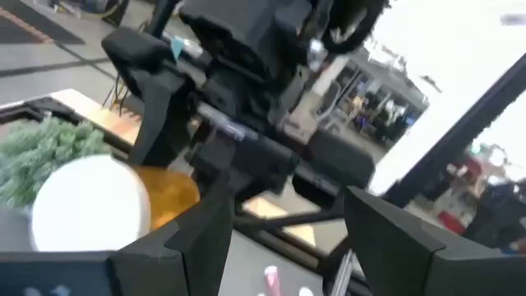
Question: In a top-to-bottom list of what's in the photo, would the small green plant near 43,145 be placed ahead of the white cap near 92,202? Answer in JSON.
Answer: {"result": "yes"}

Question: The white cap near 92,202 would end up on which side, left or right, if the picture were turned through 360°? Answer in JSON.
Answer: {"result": "left"}

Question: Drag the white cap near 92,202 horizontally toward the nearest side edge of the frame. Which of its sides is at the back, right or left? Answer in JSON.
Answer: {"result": "right"}

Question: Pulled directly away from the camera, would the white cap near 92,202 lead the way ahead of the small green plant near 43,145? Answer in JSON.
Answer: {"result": "no"}

